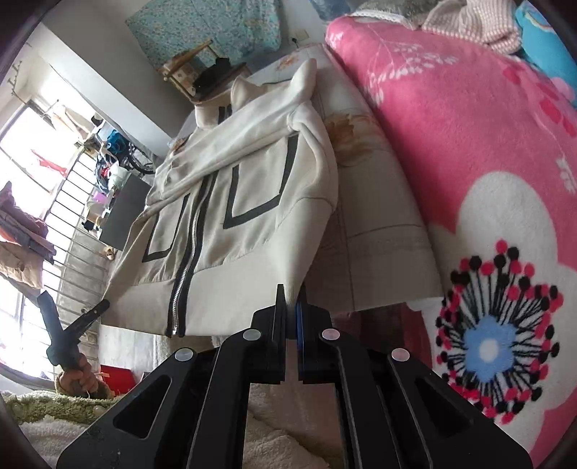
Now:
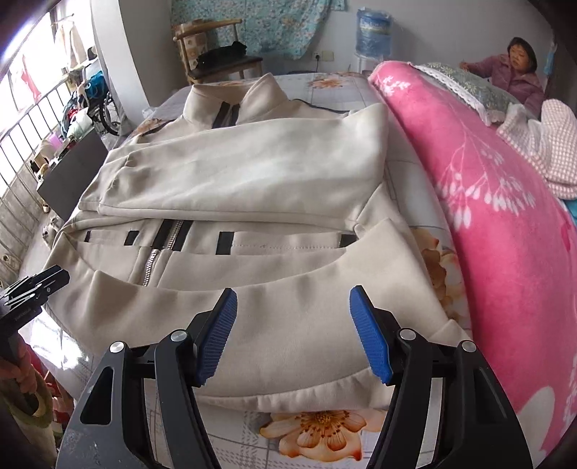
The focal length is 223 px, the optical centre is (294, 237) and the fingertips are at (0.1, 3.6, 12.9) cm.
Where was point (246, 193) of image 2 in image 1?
[238, 142]
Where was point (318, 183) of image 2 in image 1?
[269, 117]
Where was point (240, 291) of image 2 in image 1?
[244, 185]
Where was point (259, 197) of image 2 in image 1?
[243, 139]
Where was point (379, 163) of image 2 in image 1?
[305, 92]
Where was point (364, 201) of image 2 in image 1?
[290, 112]
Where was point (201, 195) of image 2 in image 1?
[218, 155]
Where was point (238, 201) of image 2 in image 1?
[235, 147]
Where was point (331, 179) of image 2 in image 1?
[275, 112]
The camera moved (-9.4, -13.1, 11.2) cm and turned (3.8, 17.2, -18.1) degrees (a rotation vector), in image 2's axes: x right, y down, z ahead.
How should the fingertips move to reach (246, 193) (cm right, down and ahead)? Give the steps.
In image 1: (238, 142)
Lens distortion: too large to triangulate
Estimated depth ≈ 19.7 cm
Right of the camera ≈ -4.5 cm
Down from the camera ≈ -4.0 cm
From the fingertips = (right, down, depth) - fingertips = (-4.5, -4.0, 19.7) - (0.1, 3.6, 12.9) = (-4.6, -7.6, 6.8) cm
Between the fingers? no
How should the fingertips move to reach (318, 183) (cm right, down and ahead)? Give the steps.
In image 1: (269, 117)
Lens distortion: large, but it mostly cancels out here
Corrected for the turn = (269, 117) rotated by (-3.8, -17.2, 18.1) degrees = (239, 117)
Parallax in x = 239 - 318 = -79 px
Pixels from centre = 239 - 294 = -55 px
Depth = (focal length × move right - pixels from centre × move ahead) / parallax = (223 × (-9.4) - (-55) × 11.2) / (-79) = (-2096.2 - (-616)) / (-79) = -1480.2 / (-79) = 18.7 cm
Right of the camera = (x - centre x) × depth / focal length = (318 - 294) × 18.7 / 223 = 2.0 cm
Down from the camera = (y - centre y) × depth / focal length = (183 - 237) × 18.7 / 223 = -4.5 cm
From the fingertips = (right, down, depth) - fingertips = (2.0, -4.5, 18.7) - (0.1, 3.6, 12.9) = (1.9, -8.1, 5.8) cm
Between the fingers? no
